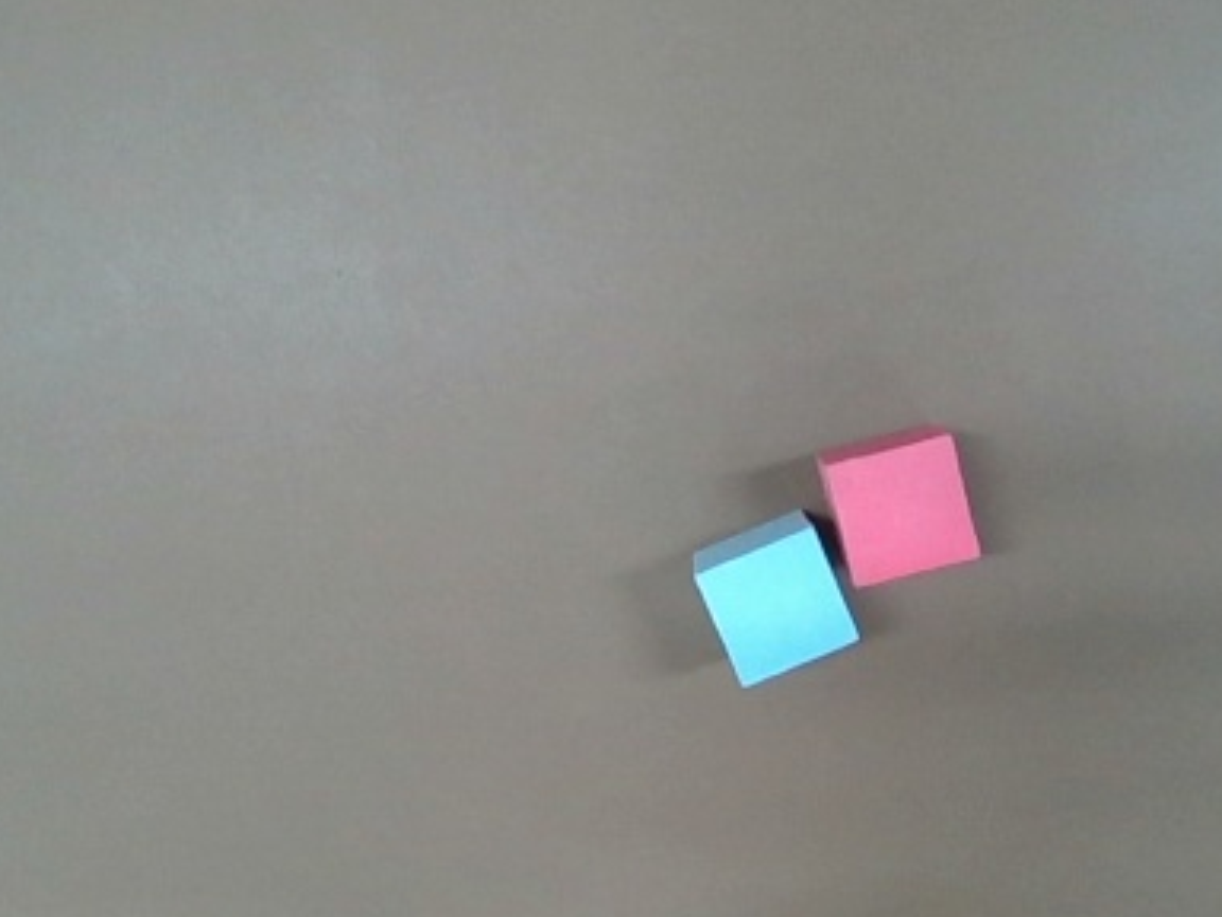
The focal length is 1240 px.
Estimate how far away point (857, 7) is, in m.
0.589
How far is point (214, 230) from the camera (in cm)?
61.3
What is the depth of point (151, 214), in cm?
61.2
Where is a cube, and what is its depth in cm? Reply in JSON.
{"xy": [771, 590], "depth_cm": 57.7}
